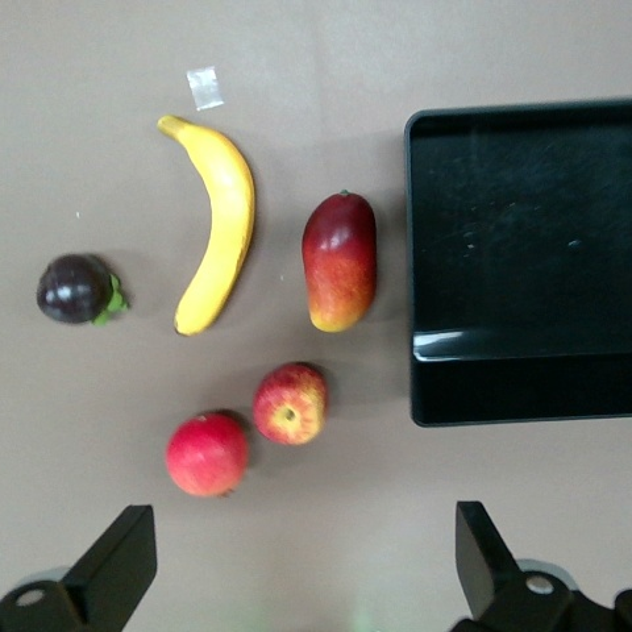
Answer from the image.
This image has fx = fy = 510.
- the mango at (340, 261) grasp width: 6 centimeters
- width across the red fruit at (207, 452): 8 centimeters
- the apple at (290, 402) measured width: 7 centimeters
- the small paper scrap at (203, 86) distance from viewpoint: 42 centimeters
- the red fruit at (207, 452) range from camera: 47 centimeters
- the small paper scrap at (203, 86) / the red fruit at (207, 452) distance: 32 centimeters
